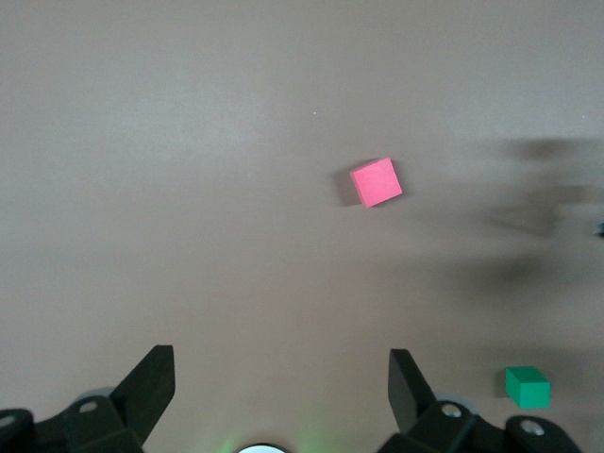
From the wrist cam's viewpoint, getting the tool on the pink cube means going up.
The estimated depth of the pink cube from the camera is 562 mm.
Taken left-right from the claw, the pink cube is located 117 mm to the right.
